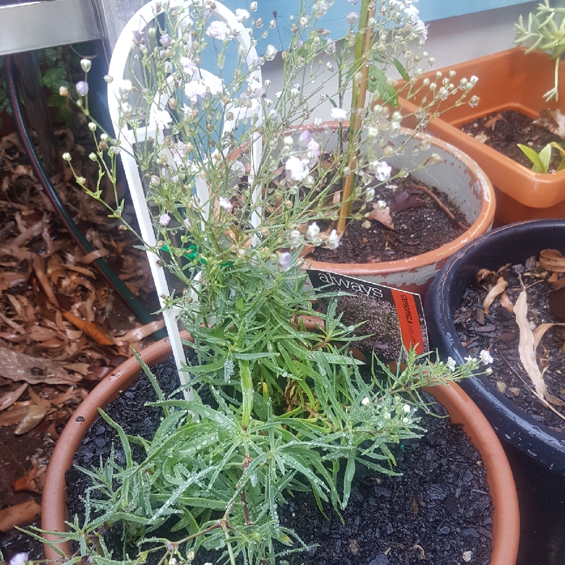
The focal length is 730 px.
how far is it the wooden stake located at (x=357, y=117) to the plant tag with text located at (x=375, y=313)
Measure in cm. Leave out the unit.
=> 21.1
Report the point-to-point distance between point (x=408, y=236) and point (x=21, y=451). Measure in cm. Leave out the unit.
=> 56.4
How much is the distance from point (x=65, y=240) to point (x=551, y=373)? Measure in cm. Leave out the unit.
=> 67.7
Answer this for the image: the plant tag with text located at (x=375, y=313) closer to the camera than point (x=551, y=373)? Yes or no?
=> yes
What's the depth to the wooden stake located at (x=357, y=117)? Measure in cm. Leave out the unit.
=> 77.4
